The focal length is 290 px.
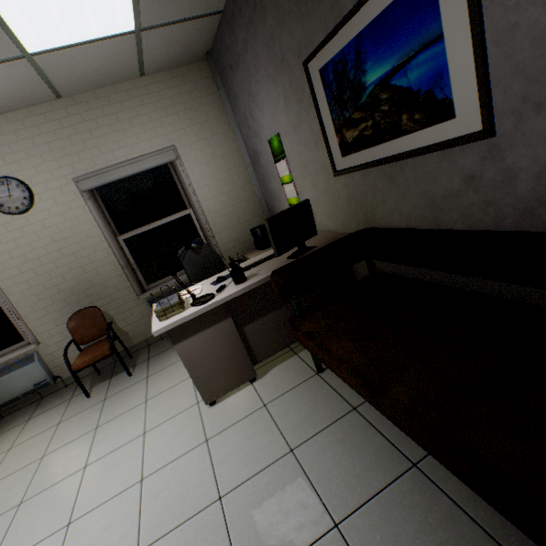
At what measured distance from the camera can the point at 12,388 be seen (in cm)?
365

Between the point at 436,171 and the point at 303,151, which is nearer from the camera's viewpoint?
the point at 436,171

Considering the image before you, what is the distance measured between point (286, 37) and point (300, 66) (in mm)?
255

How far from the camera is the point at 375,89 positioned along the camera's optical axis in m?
1.85

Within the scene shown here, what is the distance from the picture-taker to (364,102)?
1968 millimetres

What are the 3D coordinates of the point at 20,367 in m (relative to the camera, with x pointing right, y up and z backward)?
(-3.25, -1.22, -3.66)

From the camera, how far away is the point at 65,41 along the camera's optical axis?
260cm

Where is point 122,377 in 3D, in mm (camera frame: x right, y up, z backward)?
(-1900, -1324, -3614)

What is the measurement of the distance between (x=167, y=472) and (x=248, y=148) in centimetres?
374

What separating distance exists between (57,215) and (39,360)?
1.90 metres

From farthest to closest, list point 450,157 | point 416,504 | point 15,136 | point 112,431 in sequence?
point 15,136 → point 112,431 → point 450,157 → point 416,504

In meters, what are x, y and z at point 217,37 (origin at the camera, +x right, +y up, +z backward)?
(-0.65, 2.73, -3.45)

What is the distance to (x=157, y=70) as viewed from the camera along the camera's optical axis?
3.73 meters

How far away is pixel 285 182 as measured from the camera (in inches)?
137

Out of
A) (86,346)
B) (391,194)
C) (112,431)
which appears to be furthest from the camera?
(86,346)

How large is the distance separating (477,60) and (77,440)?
400cm

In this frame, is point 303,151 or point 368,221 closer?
point 368,221

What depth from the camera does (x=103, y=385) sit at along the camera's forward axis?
3.61m

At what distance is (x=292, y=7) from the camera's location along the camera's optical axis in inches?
86.3

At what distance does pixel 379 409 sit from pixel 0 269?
447 centimetres

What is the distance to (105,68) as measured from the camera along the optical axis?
10.6 ft

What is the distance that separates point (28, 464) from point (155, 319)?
1.92 m

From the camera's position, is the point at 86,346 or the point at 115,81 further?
the point at 86,346
